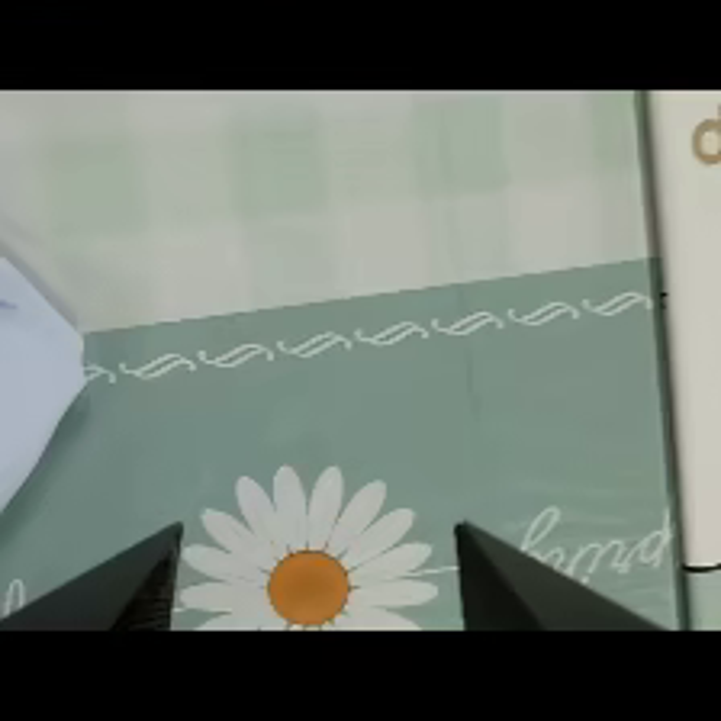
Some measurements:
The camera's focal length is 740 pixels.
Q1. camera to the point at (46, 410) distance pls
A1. 327mm

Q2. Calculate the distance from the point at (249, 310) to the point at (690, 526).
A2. 240mm

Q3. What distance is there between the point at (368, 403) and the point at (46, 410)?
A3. 144mm

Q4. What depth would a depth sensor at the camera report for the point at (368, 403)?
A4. 341mm

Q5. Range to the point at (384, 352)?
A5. 339mm

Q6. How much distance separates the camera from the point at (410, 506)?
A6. 349mm

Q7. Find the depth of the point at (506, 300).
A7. 342mm

